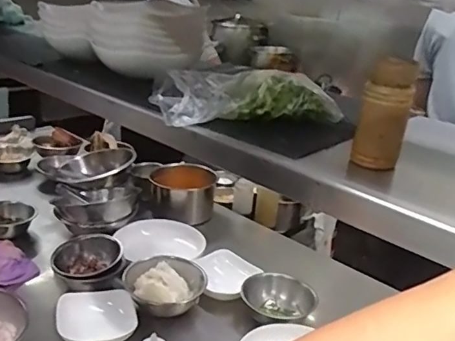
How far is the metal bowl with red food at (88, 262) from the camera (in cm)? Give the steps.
Edges: (50, 263), (127, 263)
Actual size: about 16.6 cm
Size in the image = 127 - 50 = 77 px
Focal length: about 510 px
Depth = focal length * actual size / size in the image = 510 * 16.6 / 77 = 109.9 cm
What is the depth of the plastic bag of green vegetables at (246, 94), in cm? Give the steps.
Edges: (149, 101), (328, 95)
Actual size: about 22.3 cm
Size in the image = sqrt((328 - 149)^2 + (101 - 95)^2) = 179 px
Depth = focal length * actual size / size in the image = 510 * 22.3 / 179 = 63.5 cm
